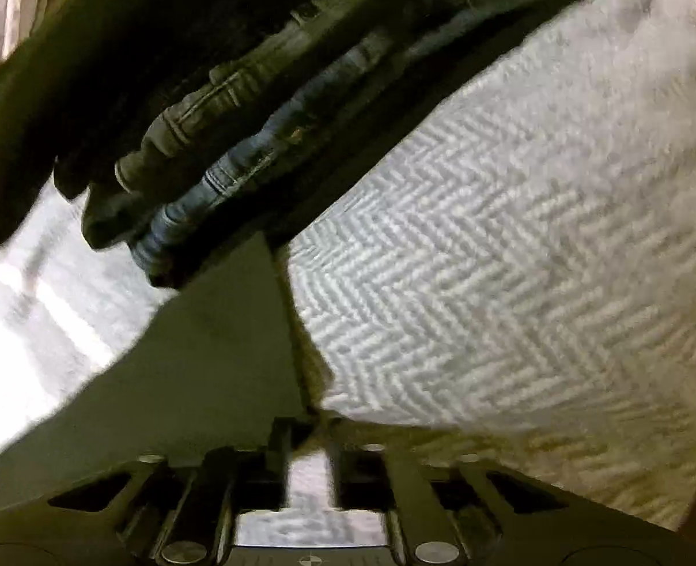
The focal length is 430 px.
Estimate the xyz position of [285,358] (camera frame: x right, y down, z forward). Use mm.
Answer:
(-25, 30, 166)

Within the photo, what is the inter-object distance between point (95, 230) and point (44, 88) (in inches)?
3.39

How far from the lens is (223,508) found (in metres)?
0.066

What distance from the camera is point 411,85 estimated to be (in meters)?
0.177

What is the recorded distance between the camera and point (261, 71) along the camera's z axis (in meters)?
0.173

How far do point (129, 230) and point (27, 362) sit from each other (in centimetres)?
27.6

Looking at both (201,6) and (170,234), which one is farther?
(170,234)

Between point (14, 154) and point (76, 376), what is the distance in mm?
201

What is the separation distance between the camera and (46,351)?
33.0 centimetres

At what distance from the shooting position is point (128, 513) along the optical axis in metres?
0.059

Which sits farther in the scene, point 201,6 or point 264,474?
point 201,6

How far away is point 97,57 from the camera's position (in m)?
0.154

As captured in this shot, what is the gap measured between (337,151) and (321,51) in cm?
4.8

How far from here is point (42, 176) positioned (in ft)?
0.609

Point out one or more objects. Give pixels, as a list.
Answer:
- herringbone bedspread (513, 284)

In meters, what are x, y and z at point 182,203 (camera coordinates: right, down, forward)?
(-0.083, -0.042, 0.204)

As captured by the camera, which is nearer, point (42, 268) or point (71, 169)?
point (71, 169)

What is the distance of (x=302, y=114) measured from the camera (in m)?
0.187
